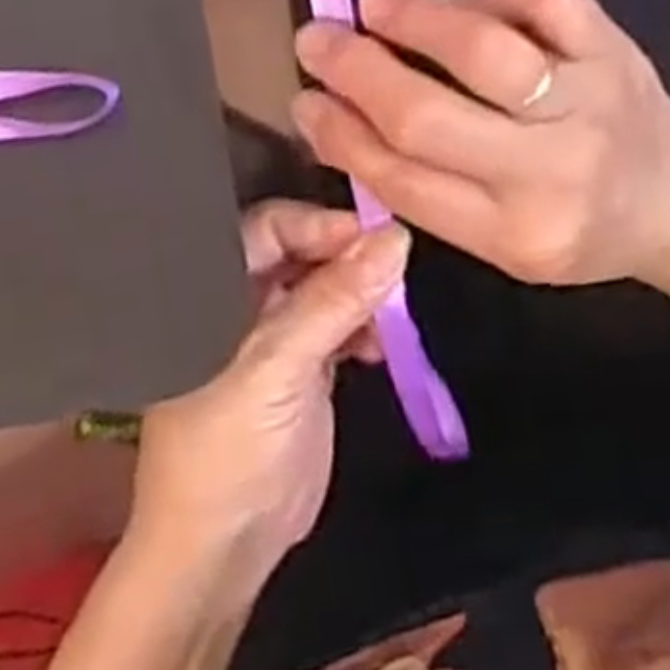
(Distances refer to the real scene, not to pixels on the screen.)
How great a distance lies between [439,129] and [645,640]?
5.87 inches

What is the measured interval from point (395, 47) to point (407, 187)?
0.043 m

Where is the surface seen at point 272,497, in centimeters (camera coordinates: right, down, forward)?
(-1.9, 4.8, 41.6)

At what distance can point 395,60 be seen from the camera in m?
0.388

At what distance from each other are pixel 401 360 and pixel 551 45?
11.4 centimetres

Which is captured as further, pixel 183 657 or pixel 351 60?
pixel 183 657

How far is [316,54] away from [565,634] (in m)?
0.179

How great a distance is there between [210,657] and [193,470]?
6.9 cm

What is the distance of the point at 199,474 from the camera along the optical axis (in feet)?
1.361

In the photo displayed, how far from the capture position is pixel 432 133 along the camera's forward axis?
385 mm

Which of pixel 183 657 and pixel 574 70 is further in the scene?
pixel 183 657

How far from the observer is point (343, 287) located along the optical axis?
41.7 centimetres

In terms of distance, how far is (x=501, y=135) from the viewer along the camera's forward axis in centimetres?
38.7

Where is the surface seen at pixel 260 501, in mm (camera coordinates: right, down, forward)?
(-22, 49, 415)

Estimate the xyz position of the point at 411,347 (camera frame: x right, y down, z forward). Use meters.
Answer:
(0.024, 0.004, 0.445)

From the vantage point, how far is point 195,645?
0.439 meters

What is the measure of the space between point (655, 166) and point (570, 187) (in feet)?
0.144

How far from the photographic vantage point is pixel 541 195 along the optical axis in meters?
0.396

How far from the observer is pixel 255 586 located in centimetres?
43.5

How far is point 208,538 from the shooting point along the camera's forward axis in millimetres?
418
